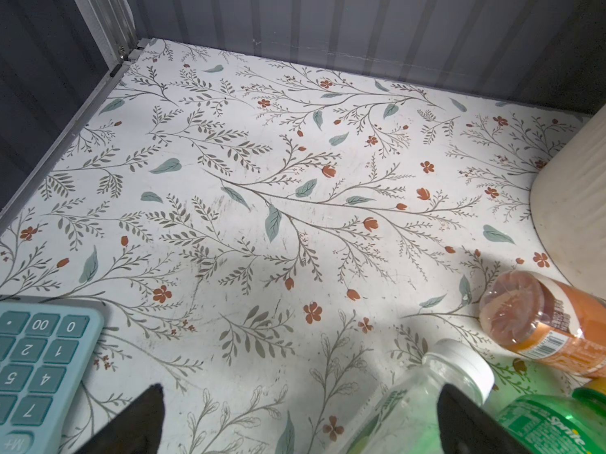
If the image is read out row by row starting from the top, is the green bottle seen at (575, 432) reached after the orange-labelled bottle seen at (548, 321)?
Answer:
yes
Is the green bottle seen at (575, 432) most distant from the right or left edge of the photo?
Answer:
left
